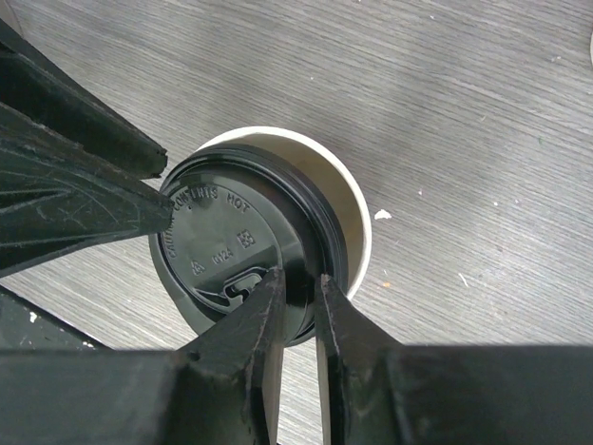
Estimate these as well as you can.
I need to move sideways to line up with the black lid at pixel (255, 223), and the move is 1.6 centimetres to the left.
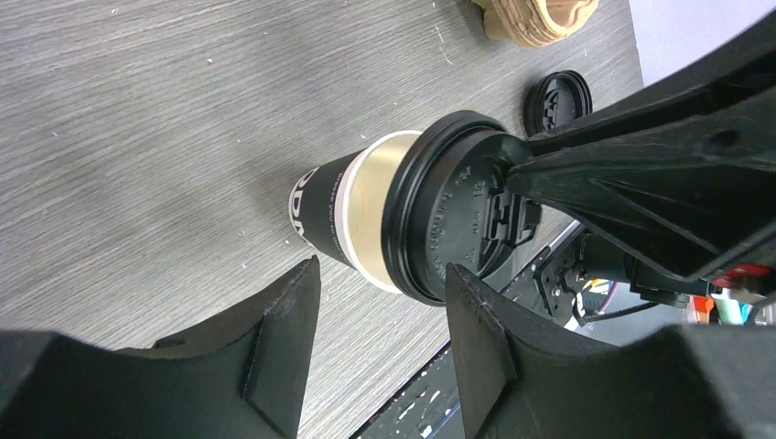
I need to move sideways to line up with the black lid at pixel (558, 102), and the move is 19.3 centimetres to the right.
